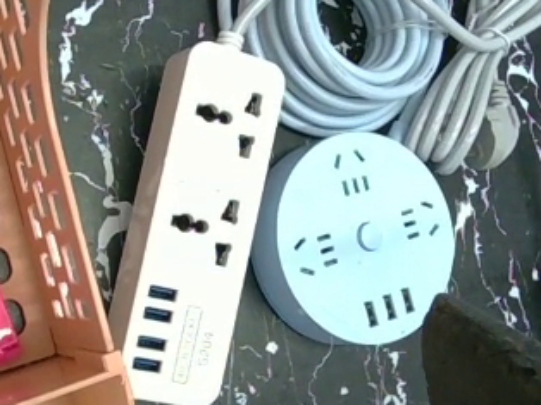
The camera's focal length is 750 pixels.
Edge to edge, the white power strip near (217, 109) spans 5.4 cm.
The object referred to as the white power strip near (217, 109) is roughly 15.8 cm long.
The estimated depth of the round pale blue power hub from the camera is 37.3 cm.
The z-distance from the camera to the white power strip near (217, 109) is 33.0 cm.
